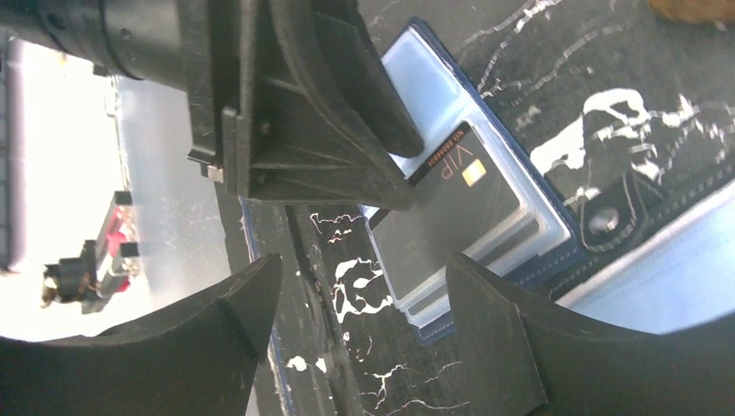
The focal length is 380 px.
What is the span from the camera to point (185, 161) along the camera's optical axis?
50.3 centimetres

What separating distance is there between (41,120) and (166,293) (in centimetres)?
176.3

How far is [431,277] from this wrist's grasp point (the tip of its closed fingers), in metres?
0.054

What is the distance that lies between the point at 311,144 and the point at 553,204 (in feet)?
0.341

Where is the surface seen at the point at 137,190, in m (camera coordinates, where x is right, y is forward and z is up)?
(-0.437, 0.706, 0.041)

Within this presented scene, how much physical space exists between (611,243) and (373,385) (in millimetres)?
170

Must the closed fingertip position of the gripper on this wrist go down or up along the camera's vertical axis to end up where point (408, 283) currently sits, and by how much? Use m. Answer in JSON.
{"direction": "down", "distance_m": 0.019}

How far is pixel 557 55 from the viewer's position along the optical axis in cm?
16.1

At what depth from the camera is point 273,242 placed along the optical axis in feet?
1.125

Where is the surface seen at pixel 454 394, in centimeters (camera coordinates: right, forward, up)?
(4.6, 20.1, -9.8)

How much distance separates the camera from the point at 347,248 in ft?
0.865

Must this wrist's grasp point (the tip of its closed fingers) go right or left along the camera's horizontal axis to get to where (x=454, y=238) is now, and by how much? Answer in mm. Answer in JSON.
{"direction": "right", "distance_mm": 43}

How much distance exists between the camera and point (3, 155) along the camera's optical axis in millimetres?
1876

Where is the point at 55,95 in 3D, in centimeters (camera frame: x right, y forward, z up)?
(-144.5, 171.5, 53.6)

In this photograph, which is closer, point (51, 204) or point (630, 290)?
point (630, 290)

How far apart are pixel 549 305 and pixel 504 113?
11.6cm

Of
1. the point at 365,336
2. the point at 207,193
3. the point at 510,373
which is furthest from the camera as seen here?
the point at 207,193

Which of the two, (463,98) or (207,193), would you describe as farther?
(207,193)

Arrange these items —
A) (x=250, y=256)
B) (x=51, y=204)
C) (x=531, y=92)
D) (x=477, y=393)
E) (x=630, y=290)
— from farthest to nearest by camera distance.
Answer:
(x=51, y=204), (x=250, y=256), (x=531, y=92), (x=630, y=290), (x=477, y=393)

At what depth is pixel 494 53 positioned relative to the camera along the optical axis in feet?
0.600

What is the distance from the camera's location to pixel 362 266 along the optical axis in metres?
0.253

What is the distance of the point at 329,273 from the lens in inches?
10.96

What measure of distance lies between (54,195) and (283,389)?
1738 mm

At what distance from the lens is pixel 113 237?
78.1cm

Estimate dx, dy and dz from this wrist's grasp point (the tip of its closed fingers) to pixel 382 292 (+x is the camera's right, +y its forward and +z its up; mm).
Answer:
(11, 90, -32)

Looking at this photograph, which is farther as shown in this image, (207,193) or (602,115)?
(207,193)

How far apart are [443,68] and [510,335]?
154 mm
